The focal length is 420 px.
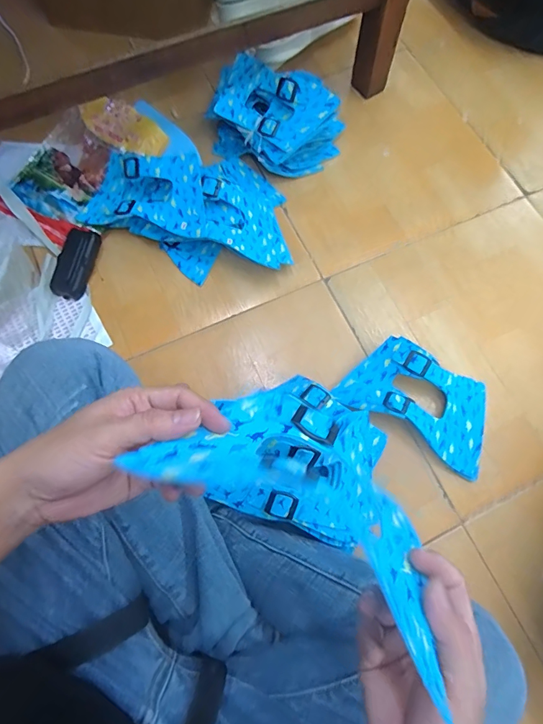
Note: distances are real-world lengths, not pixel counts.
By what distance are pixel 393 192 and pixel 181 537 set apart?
2.084 ft

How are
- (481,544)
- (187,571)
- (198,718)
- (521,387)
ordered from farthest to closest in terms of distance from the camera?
(521,387) → (481,544) → (187,571) → (198,718)

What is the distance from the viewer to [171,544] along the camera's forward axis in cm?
42.0

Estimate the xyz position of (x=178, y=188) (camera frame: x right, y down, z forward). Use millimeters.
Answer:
(-142, -265, 642)

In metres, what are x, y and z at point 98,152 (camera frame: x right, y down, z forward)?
(-0.295, -0.358, 0.717)

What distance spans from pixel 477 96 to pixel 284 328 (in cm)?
62.2

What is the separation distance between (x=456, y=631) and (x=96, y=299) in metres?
0.605

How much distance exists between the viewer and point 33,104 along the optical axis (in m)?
0.533

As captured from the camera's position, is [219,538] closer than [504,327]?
Yes

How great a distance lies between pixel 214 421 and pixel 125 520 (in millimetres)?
194

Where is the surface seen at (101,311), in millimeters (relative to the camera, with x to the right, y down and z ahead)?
(-258, -77, 639)

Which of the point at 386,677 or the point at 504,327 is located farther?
the point at 504,327

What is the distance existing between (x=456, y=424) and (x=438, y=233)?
1.060 ft

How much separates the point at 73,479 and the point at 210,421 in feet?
0.285

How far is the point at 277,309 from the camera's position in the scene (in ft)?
2.134

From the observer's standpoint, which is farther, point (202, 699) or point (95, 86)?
point (95, 86)

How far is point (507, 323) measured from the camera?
66.3 centimetres

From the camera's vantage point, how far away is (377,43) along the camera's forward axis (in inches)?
27.48

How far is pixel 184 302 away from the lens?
0.645 metres

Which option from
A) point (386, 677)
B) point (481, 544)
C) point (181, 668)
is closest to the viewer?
point (386, 677)

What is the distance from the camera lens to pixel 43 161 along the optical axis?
0.713 m

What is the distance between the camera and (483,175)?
2.441ft

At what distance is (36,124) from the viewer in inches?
29.65
